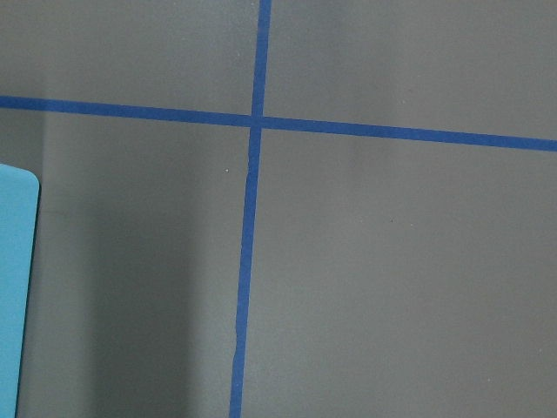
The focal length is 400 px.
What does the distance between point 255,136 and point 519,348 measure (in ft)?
1.01

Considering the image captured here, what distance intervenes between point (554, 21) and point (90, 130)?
16.71 inches

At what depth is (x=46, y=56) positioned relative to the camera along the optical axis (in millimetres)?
340

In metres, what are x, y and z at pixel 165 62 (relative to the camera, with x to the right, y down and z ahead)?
(-0.096, -0.125, 0.345)

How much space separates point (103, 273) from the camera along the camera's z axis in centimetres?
34.5

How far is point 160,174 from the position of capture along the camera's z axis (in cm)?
34.7

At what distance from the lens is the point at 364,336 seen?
0.36 meters

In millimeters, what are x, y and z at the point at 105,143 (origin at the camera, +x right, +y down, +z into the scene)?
(-146, -56, 344)

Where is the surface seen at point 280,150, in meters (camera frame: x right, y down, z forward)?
(0.003, -0.051, 0.352)

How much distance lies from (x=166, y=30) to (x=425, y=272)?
1.016 feet

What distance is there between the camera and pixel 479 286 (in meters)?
0.36

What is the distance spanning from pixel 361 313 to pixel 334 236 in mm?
73

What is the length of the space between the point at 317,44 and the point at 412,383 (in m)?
0.31

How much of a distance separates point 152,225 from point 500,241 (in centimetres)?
31.0

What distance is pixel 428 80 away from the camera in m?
0.36

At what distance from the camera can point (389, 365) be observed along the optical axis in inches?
14.18

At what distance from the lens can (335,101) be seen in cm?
35.4

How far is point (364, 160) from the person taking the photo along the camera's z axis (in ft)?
1.17
